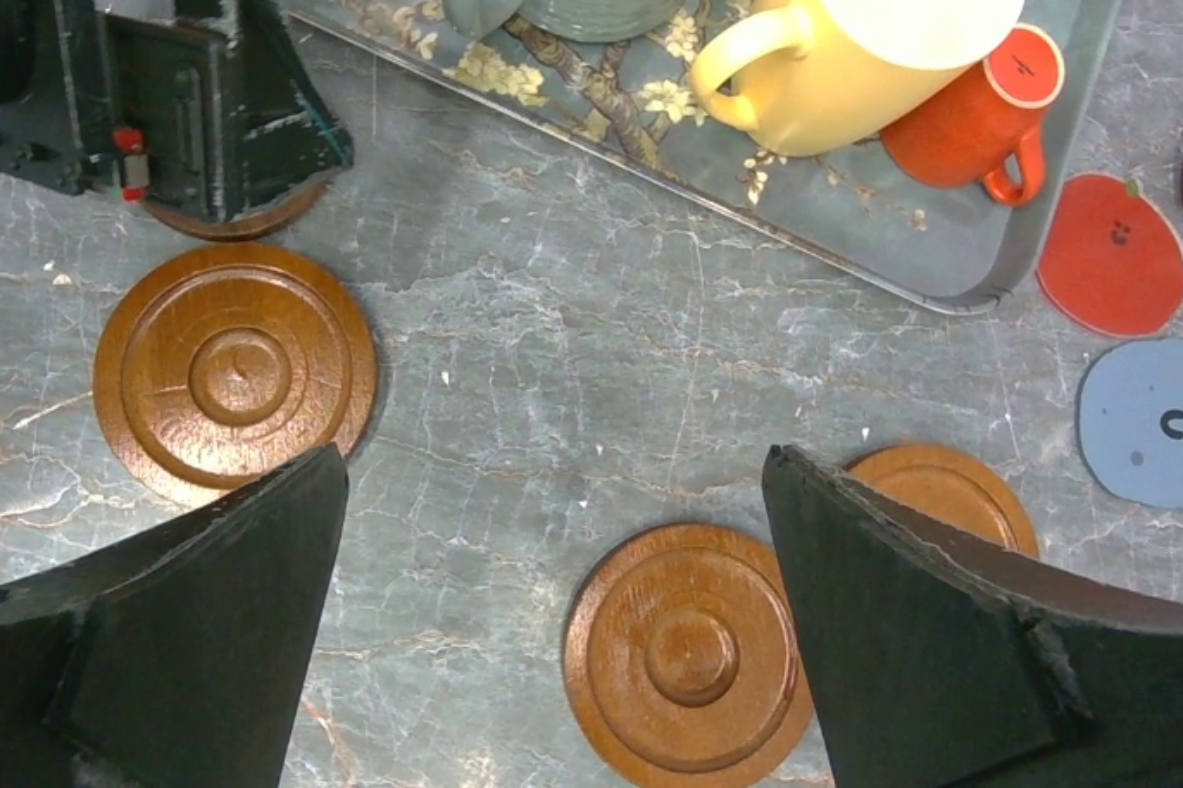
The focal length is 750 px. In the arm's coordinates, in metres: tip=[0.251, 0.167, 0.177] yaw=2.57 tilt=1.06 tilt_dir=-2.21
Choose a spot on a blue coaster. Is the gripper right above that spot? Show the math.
Blue coaster: pixel (1156, 412)
Spot straight below the gripper: (509, 481)
Error right in the image ≈ 0.312 m
Error up in the image ≈ 0.033 m
Image right, in the arm's axes = (cos(yaw), sin(yaw)) = (cos(2.57), sin(2.57)) = (-0.841, 0.541)
Image up, in the arm's axes = (-sin(yaw), cos(yaw)) = (-0.541, -0.841)
Move = error right · image right + error up · image up = 0.312 · (-0.841, 0.541) + 0.033 · (-0.541, -0.841) = (-0.280, 0.141) m
Target = tip + move = (0.251, 0.167) + (-0.280, 0.141) = (-0.029, 0.308) m
Distance to move = √((-0.280)² + 0.141²) = 0.313 m
Lined up (within 0.02 m)? 0.313 ≥ 0.02, so no
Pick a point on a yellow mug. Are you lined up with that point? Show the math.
Yellow mug: pixel (861, 33)
Spot straight below the gripper: (509, 481)
Error right in the image ≈ 0.109 m
Error up in the image ≈ 0.144 m
Image right, in the arm's axes = (cos(yaw), sin(yaw)) = (cos(2.57), sin(2.57)) = (-0.841, 0.541)
Image up, in the arm's axes = (-sin(yaw), cos(yaw)) = (-0.541, -0.841)
Move = error right · image right + error up · image up = 0.109 · (-0.841, 0.541) + 0.144 · (-0.541, -0.841) = (-0.170, -0.062) m
Target = tip + move = (0.251, 0.167) + (-0.170, -0.062) = (0.081, 0.105) m
Distance to move = √((-0.170)² + (-0.062)²) = 0.181 m
Lined up (within 0.02 m)? 0.181 ≥ 0.02, so no
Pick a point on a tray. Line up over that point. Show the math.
Tray: pixel (942, 245)
Spot straight below the gripper: (509, 481)
Error right in the image ≈ 0.204 m
Error up in the image ≈ 0.111 m
Image right, in the arm's axes = (cos(yaw), sin(yaw)) = (cos(2.57), sin(2.57)) = (-0.841, 0.541)
Image up, in the arm's axes = (-sin(yaw), cos(yaw)) = (-0.541, -0.841)
Move = error right · image right + error up · image up = 0.204 · (-0.841, 0.541) + 0.111 · (-0.541, -0.841) = (-0.232, 0.017) m
Target = tip + move = (0.251, 0.167) + (-0.232, 0.017) = (0.019, 0.184) m
Distance to move = √((-0.232)² + 0.017²) = 0.233 m
Lined up before moving (within 0.02 m)? 0.233 ≥ 0.02, so no
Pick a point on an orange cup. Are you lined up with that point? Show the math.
Orange cup: pixel (973, 128)
Spot straight below the gripper: (509, 481)
Error right in the image ≈ 0.195 m
Error up in the image ≈ 0.148 m
Image right, in the arm's axes = (cos(yaw), sin(yaw)) = (cos(2.57), sin(2.57)) = (-0.841, 0.541)
Image up, in the arm's axes = (-sin(yaw), cos(yaw)) = (-0.541, -0.841)
Move = error right · image right + error up · image up = 0.195 · (-0.841, 0.541) + 0.148 · (-0.541, -0.841) = (-0.244, -0.019) m
Target = tip + move = (0.251, 0.167) + (-0.244, -0.019) = (0.007, 0.148) m
Distance to move = √((-0.244)² + (-0.019)²) = 0.245 m
Lined up (within 0.02 m)? 0.245 ≥ 0.02, so no
